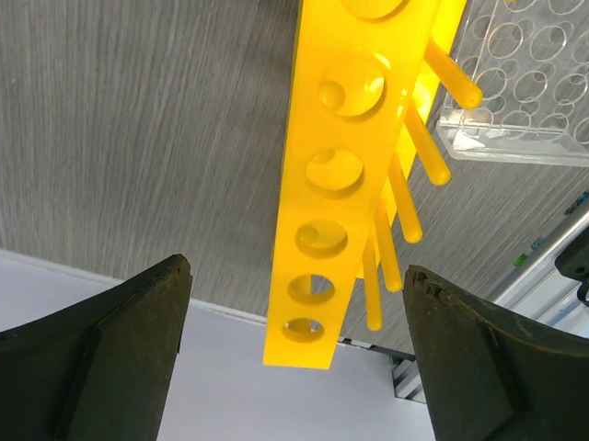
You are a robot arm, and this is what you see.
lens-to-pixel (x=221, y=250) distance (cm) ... 30
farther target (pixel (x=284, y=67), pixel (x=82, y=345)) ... pixel (x=284, y=67)
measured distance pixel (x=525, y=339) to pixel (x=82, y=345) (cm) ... 8
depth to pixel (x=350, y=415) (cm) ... 39
